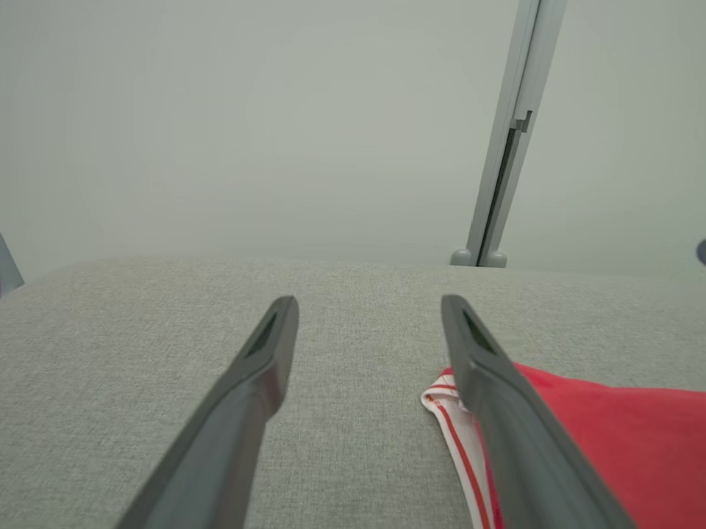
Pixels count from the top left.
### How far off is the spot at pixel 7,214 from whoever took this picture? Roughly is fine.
That's 74 centimetres.

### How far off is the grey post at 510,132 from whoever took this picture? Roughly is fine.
That's 63 centimetres.

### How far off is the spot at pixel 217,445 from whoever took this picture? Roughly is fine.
That's 6 centimetres.

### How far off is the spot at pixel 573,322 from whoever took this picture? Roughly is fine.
That's 29 centimetres.

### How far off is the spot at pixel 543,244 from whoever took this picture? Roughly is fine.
That's 70 centimetres.

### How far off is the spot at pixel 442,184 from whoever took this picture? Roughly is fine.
That's 67 centimetres.

